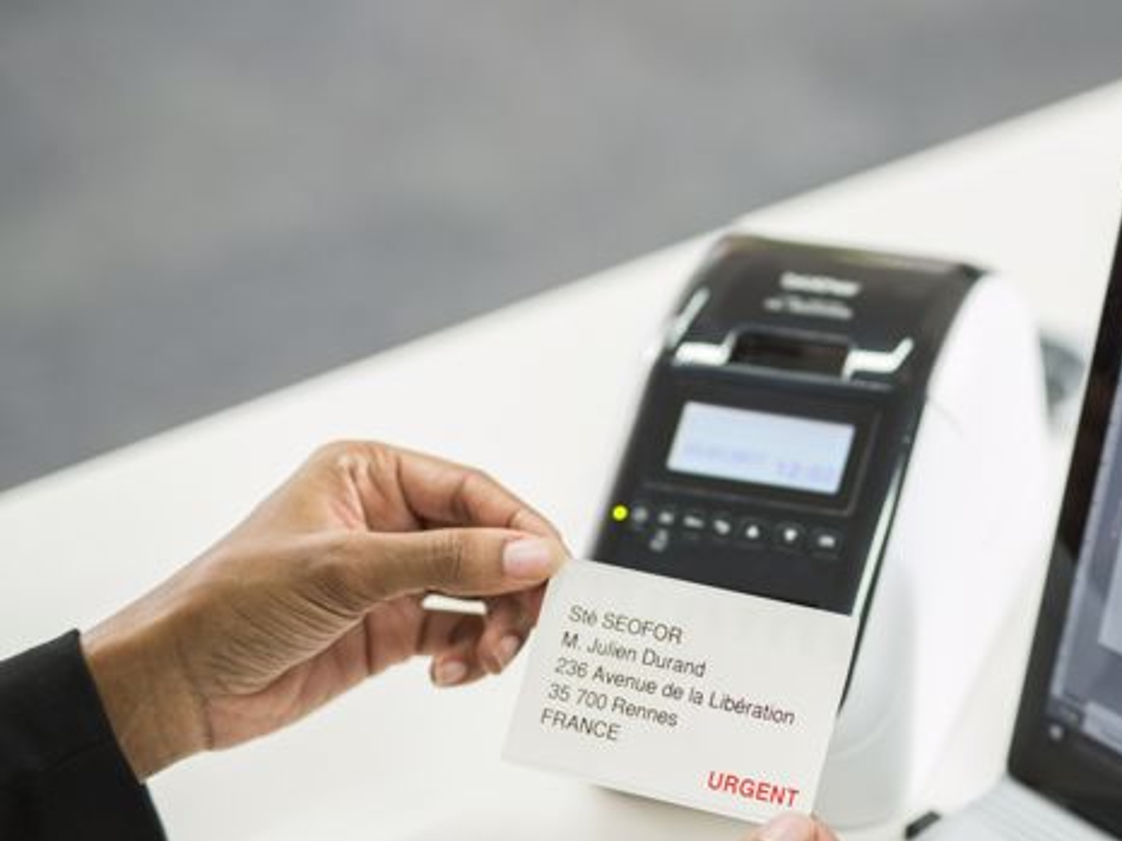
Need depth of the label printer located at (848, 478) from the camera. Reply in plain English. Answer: The label printer located at (848, 478) sits 105.2 cm from the camera.
